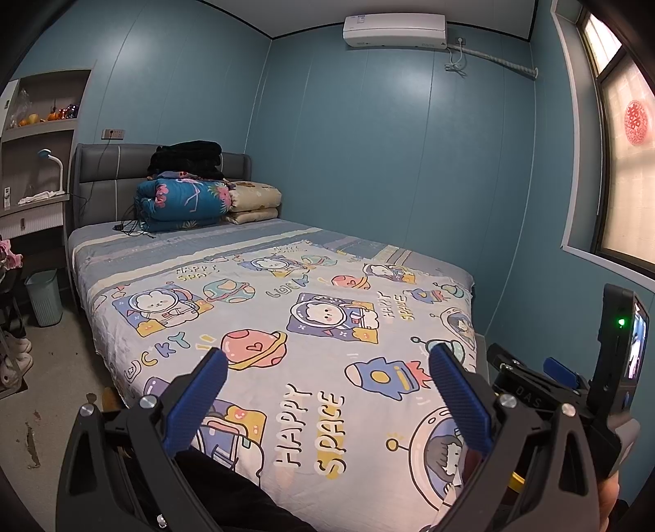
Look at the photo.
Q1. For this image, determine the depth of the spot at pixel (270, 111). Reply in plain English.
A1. Depth: 217cm.

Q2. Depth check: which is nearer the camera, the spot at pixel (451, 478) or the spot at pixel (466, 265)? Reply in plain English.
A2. The spot at pixel (451, 478), I think.

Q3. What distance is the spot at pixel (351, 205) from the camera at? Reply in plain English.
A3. 202cm or so.

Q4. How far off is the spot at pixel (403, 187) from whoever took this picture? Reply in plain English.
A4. The depth is 178cm.

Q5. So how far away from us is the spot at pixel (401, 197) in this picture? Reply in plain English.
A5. Around 180cm.

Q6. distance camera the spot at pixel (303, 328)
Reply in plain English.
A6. 66cm from the camera.

